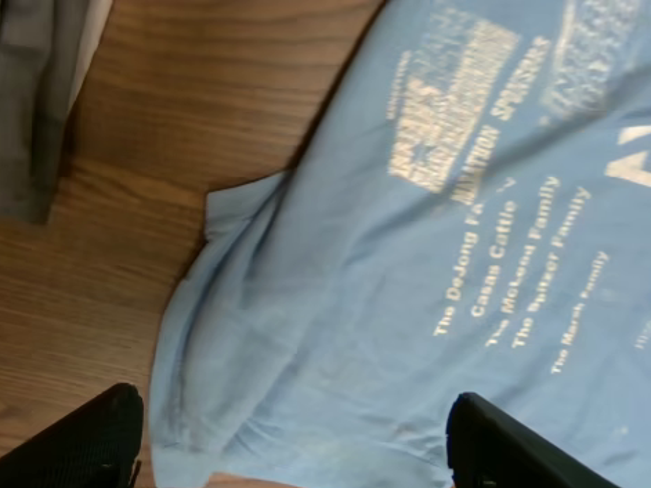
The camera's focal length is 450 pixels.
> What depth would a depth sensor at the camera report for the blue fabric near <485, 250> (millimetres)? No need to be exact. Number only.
278
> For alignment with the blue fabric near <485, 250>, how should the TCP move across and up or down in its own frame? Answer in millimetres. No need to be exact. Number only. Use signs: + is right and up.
(117, -51)
